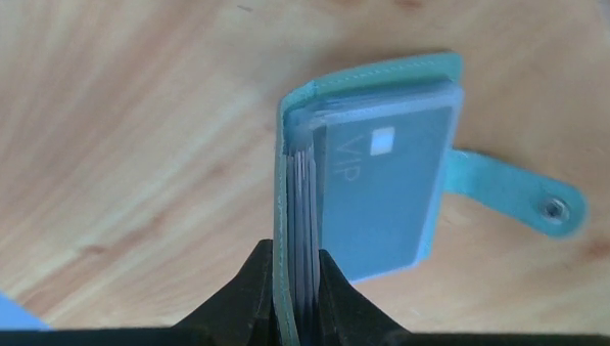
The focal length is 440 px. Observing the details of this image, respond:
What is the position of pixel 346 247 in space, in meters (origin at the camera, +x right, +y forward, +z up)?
(0.017, 0.184, -0.031)

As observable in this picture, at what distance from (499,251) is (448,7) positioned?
115 mm

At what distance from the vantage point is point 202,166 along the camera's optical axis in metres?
0.215

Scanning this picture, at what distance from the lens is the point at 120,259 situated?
0.873ft

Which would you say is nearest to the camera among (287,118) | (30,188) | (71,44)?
(287,118)

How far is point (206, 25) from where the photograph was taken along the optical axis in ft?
0.578

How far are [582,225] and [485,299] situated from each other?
0.062 metres

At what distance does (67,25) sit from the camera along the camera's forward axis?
7.39 inches

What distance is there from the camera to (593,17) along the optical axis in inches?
5.84

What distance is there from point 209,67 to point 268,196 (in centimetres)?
6.7

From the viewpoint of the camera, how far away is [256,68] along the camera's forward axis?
7.15 inches

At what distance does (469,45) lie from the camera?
161 mm

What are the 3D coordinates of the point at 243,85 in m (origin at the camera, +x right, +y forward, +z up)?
(-0.026, 0.187, 0.036)

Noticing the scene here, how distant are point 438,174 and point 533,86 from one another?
0.046 metres

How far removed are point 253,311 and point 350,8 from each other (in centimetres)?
11.8

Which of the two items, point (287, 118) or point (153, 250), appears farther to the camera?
point (153, 250)

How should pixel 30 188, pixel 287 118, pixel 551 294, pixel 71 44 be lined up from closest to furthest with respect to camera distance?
pixel 287 118
pixel 71 44
pixel 551 294
pixel 30 188

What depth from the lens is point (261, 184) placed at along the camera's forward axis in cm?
21.4

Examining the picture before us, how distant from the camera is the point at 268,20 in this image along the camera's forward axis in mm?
171

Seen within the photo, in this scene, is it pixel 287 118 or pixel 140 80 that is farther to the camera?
pixel 140 80

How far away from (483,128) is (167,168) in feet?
0.482

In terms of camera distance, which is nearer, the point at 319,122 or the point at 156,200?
the point at 319,122

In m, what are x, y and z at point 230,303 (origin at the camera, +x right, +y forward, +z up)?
(-0.016, 0.091, -0.027)
